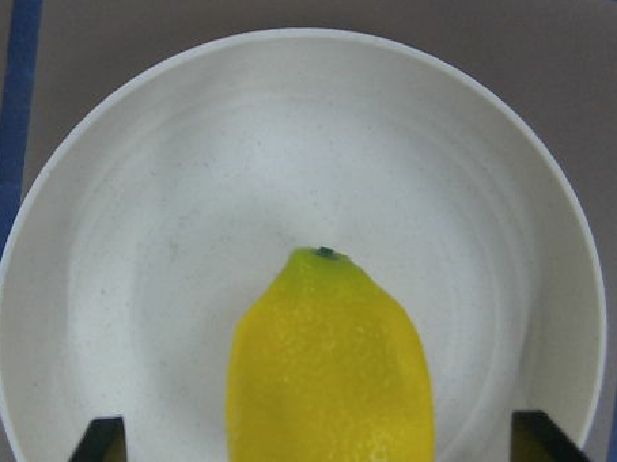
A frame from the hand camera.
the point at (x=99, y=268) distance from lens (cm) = 21.4
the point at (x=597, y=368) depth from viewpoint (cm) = 21.6
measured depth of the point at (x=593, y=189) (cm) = 23.9
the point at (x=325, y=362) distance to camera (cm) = 16.8
